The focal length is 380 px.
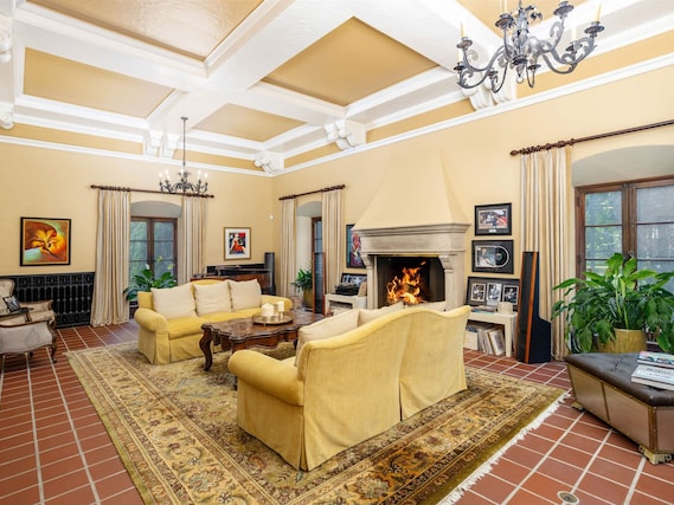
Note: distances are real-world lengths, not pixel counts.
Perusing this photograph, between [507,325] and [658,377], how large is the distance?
2193 millimetres

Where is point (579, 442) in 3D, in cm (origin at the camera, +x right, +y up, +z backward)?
(172, -135, -268)

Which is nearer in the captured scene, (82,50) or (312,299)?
(82,50)

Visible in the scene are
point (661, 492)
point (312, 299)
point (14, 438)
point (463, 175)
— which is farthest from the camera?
point (312, 299)

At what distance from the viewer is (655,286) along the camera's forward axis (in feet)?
11.4

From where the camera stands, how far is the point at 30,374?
4.24 meters

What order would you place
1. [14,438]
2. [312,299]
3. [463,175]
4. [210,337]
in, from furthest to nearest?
[312,299] → [463,175] → [210,337] → [14,438]

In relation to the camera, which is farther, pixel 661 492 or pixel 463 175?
pixel 463 175

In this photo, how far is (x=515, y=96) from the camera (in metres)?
4.86

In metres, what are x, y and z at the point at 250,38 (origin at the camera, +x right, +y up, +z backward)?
(-0.87, 2.17, -3.87)

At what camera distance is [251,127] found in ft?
23.9

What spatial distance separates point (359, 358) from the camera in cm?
255

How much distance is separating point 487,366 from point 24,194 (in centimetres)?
747

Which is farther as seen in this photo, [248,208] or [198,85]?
[248,208]

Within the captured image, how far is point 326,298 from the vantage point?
709 cm

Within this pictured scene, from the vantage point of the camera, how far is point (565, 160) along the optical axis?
4.40 m

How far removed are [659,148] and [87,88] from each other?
723 centimetres

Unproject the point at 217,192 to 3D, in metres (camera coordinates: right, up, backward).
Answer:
(-2.62, 1.32, -8.39)

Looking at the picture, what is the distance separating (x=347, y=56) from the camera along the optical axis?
4.59m

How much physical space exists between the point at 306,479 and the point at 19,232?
659 centimetres

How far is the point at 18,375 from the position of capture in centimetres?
420

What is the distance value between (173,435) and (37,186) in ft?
18.9

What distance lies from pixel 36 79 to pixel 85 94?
0.60 meters
